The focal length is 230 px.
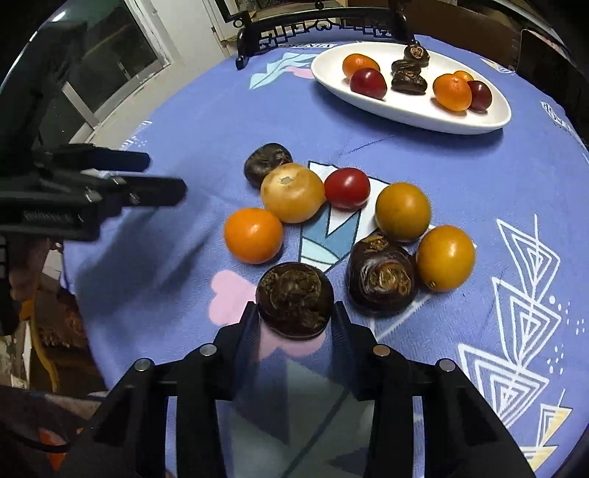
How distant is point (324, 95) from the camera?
0.737 feet

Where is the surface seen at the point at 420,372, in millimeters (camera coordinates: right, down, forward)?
(48, 47, 68)

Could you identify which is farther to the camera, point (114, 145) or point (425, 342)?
point (114, 145)

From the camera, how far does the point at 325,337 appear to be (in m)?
0.124

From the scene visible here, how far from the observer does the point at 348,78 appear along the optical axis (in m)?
0.223

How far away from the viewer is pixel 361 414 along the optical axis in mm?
98

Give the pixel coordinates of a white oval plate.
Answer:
[416, 110]

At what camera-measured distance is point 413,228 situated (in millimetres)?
113

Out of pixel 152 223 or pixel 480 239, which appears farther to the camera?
pixel 152 223

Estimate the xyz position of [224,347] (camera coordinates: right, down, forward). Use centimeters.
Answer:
(-2.9, 4.0, 8.3)

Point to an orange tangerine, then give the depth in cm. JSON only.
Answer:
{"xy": [254, 235], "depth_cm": 13.1}

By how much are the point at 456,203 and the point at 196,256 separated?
20.6cm

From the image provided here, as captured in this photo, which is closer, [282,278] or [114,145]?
[282,278]

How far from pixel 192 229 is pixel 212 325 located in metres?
0.085

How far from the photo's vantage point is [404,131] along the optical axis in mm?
177

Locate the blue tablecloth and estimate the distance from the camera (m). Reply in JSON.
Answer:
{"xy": [184, 121], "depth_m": 0.282}

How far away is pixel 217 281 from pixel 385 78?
0.308 metres

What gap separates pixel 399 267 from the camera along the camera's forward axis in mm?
112

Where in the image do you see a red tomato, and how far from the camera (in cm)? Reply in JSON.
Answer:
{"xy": [347, 188], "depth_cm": 13.8}

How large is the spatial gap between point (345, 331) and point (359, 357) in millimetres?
18

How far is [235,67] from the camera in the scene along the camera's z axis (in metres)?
0.361
